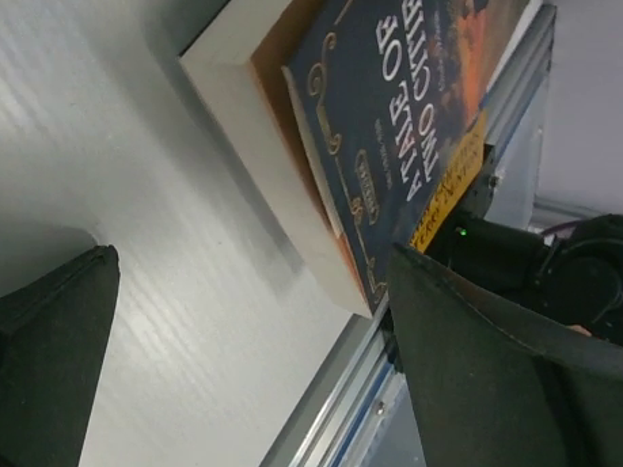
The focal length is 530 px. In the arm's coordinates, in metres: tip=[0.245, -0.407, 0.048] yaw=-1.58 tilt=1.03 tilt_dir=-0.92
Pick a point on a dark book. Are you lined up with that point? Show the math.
Dark book: at (391, 68)
Going straight down, the gripper lands at: (167, 231)
Offset right in the picture ≈ 0.060 m
Offset up in the picture ≈ 0.049 m
Picture right, in the arm's axes = (cos(yaw), sin(yaw)) = (cos(-1.58), sin(-1.58)) = (-0.009, -1.000)
Picture up, in the arm's axes = (-sin(yaw), cos(yaw)) = (1.000, -0.009)
Move = offset right · picture right + offset up · picture up = 0.060 · (-0.009, -1.000) + 0.049 · (1.000, -0.009) = (0.048, -0.060) m
New position = tip + move = (0.245, -0.407) + (0.048, -0.060) = (0.293, -0.467) m
Distance to move = √(0.048² + (-0.060)²) = 0.077 m
Lined up (within 0.02 m)? 0.077 ≥ 0.02, so no
